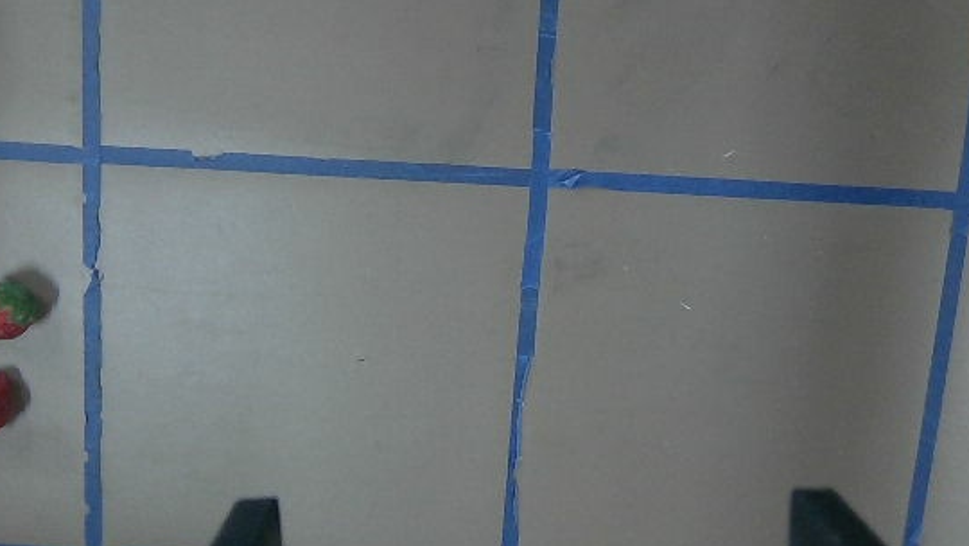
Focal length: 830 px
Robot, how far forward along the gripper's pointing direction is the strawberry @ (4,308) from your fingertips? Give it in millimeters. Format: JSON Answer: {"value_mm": 273}
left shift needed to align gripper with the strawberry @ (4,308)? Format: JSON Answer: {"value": true}
